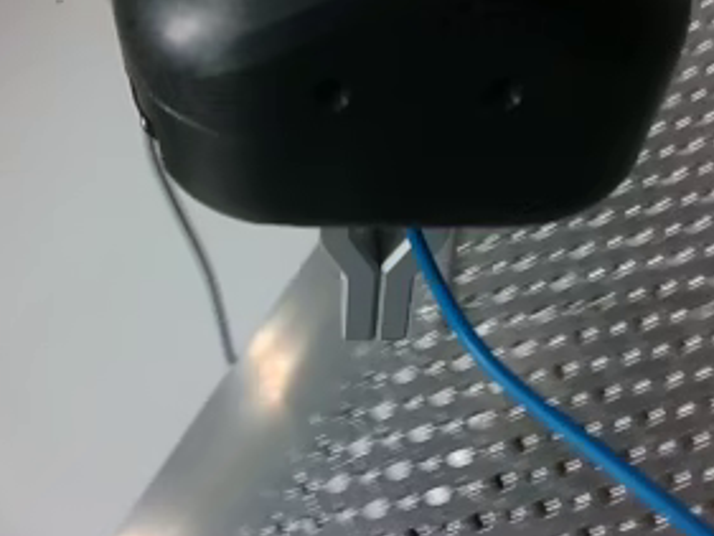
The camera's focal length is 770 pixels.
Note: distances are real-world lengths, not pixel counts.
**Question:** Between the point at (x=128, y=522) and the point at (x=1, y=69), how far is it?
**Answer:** 41.3 in

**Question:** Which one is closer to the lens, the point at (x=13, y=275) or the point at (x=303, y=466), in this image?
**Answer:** the point at (x=303, y=466)

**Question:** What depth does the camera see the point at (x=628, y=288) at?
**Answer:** 14.7 in

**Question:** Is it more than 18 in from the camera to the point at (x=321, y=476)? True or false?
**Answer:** false

